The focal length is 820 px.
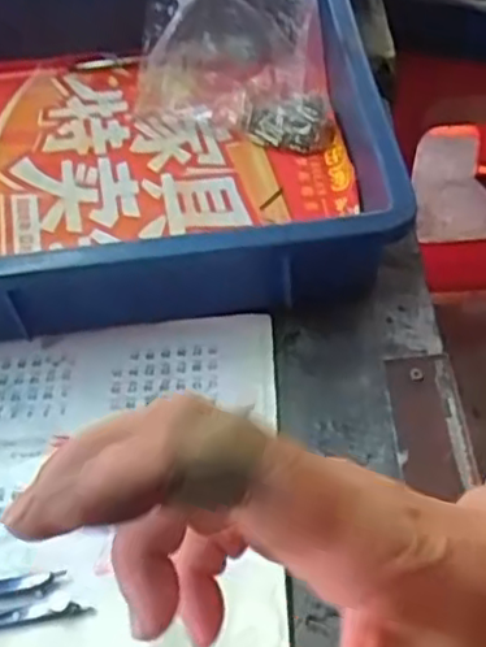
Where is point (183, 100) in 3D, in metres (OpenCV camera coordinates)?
(-0.043, -0.162, 0.597)

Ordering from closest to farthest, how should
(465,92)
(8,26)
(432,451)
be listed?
(432,451) → (8,26) → (465,92)

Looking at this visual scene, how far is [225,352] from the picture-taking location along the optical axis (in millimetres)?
464

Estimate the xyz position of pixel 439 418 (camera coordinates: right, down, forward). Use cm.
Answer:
(10.3, 5.0, 42.3)

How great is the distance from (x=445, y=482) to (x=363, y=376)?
0.076 meters

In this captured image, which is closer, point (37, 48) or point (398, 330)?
point (398, 330)

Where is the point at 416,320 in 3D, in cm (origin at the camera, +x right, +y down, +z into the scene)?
(10.0, -0.2, 46.9)

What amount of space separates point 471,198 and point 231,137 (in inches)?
39.80

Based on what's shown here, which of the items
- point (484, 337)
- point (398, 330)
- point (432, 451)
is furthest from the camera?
point (484, 337)

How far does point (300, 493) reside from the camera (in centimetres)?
17.1

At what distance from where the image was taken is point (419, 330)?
18.25 inches

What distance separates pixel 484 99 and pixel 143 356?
2.133ft

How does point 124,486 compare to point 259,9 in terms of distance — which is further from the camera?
point 259,9

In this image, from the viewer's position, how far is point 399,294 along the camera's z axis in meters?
0.480

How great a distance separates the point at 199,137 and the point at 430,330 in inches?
8.92

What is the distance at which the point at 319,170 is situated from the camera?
549 millimetres

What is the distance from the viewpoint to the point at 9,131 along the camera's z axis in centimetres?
59.8

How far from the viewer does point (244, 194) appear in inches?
21.28

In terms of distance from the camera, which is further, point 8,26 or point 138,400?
point 8,26

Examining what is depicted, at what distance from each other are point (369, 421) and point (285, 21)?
0.275m

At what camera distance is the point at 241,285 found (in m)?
0.453

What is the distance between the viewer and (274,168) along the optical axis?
0.553m

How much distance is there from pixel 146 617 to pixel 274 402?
234mm
